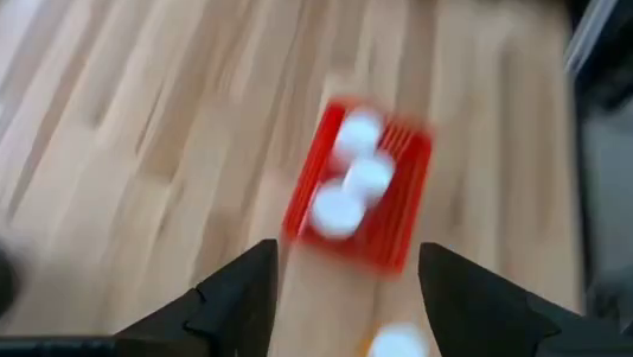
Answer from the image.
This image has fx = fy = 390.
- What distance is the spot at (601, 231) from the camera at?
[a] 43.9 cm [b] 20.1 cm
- [a] 43.9 cm
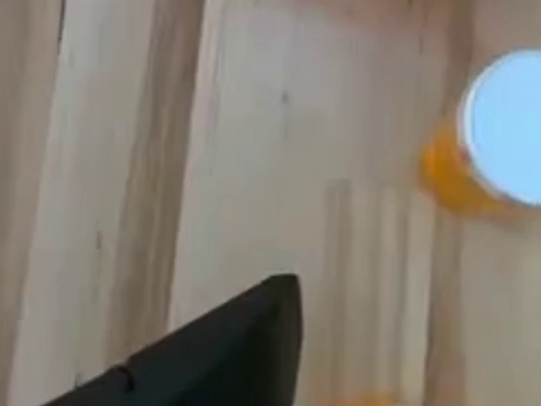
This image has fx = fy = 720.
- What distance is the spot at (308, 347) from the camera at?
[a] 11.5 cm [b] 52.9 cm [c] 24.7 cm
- [c] 24.7 cm
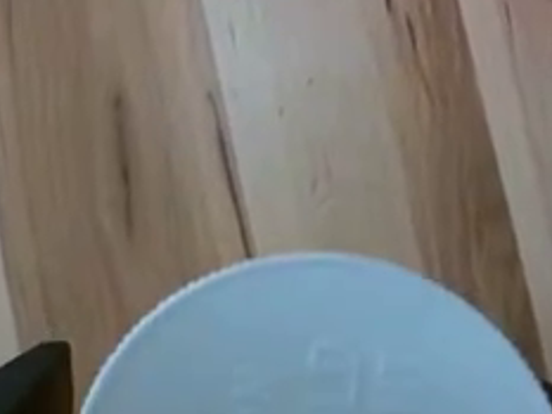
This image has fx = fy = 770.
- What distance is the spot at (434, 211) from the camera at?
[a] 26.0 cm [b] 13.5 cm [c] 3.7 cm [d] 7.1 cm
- [b] 13.5 cm
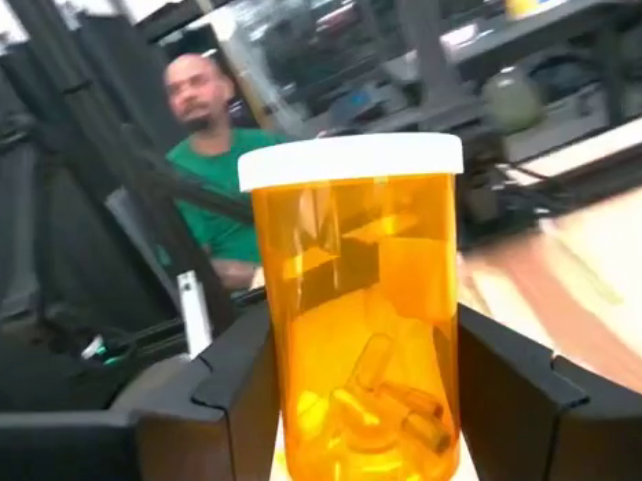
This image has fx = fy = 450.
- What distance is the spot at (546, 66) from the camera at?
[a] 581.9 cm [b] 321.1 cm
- [b] 321.1 cm
